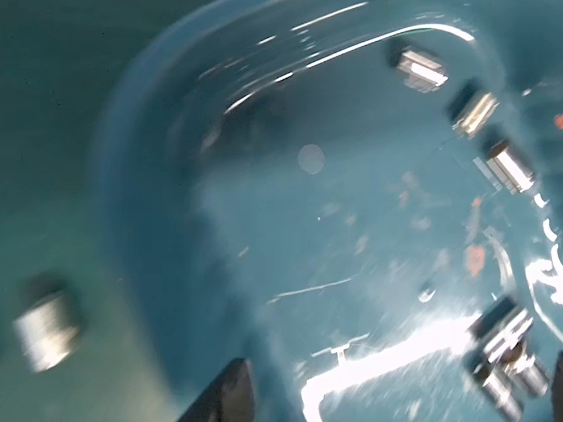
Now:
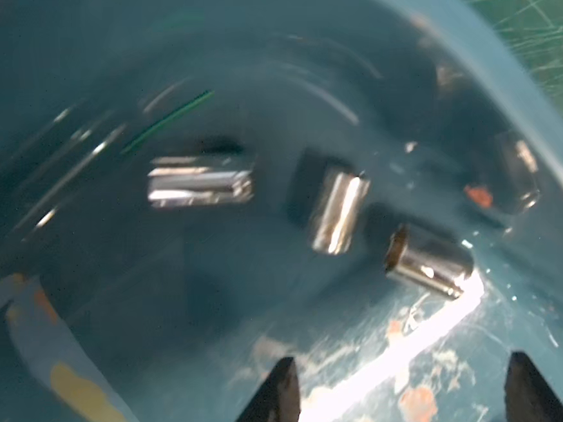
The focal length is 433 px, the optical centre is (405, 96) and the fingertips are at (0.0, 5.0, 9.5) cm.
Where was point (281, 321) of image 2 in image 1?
[421, 168]
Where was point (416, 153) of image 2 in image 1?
[528, 98]
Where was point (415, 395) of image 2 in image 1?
[474, 251]
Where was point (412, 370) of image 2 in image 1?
[478, 234]
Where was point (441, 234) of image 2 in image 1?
[524, 154]
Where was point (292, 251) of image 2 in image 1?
[441, 130]
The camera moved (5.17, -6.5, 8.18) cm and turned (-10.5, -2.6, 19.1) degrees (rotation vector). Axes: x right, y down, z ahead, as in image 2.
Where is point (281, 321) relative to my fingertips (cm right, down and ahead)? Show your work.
In image 1: (421, 168)
Lens distortion: small
Without the rotation = (421, 168) rotated by (10.5, 2.6, -19.1) degrees = (450, 77)
Parallax in y = 77 - 321 = -244 px
Pixels from centre = 77 - 96 = -19 px
Depth = (focal length * move down - pixels from centre * move ahead) / parallax = (433 * (-6.5) - (-19) * 8.18) / (-244) = (-2814.5 - (-155.42)) / (-244) = -2659.08 / (-244) = 10.9 cm
Right of the camera: about -3.1 cm
Down from the camera: about 5.3 cm
Offset = (right, down, depth) - fingertips = (-3.1, 5.3, 10.9) - (0.0, 5.0, 9.5) = (-3.1, 0.3, 1.4) cm
Would closing now pinch that exact spot? maybe
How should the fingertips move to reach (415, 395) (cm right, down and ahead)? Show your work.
In image 1: (474, 251)
Lens distortion: small
Without the rotation = (474, 251) rotated by (10.5, 2.6, -19.1) degrees = (524, 136)
Parallax in y = 136 - 395 = -259 px
Pixels from centre = 136 - 96 = 40 px
Depth = (focal length * move down - pixels from centre * move ahead) / parallax = (433 * (-6.5) - 40 * 8.18) / (-259) = (-2814.5 - 327.2) / (-259) = -3141.7 / (-259) = 12.1 cm
Right of the camera: about 0.3 cm
Down from the camera: about 7.8 cm
Offset = (right, down, depth) - fingertips = (0.3, 7.8, 12.1) - (0.0, 5.0, 9.5) = (0.3, 2.8, 2.6) cm
Would closing now pinch that exact spot? no
